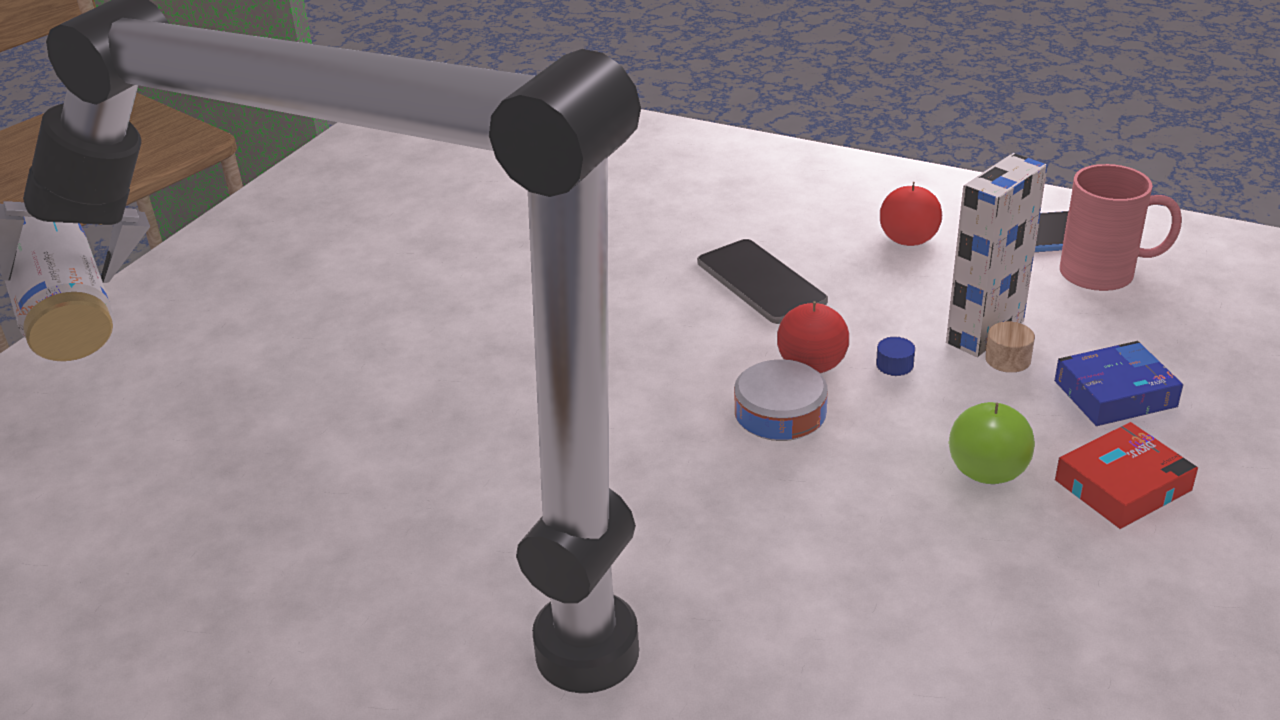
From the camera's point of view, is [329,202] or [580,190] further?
[329,202]

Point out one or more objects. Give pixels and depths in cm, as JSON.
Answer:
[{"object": "box", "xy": [994, 250], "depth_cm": 124.6}]

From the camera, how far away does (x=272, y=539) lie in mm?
1150

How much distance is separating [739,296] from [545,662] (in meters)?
0.536

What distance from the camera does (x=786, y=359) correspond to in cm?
128.8

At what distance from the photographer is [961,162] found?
327.6 cm

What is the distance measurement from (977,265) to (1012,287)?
0.218 feet

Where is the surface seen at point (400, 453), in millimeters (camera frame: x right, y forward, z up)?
(-218, 1235, -85)

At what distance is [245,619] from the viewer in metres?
1.077

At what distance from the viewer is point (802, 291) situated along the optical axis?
4.612 ft

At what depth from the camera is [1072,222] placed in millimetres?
1383

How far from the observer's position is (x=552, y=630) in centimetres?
100.7

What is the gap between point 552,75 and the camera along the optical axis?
73.8cm

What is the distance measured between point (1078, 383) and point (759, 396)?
0.292 metres

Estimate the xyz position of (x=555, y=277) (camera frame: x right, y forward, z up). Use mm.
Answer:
(-50, 796, 48)

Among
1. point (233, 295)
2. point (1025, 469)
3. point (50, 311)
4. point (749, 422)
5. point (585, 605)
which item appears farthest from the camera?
point (233, 295)

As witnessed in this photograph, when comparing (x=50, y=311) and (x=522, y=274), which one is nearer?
(x=50, y=311)

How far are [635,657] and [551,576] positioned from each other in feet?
0.380
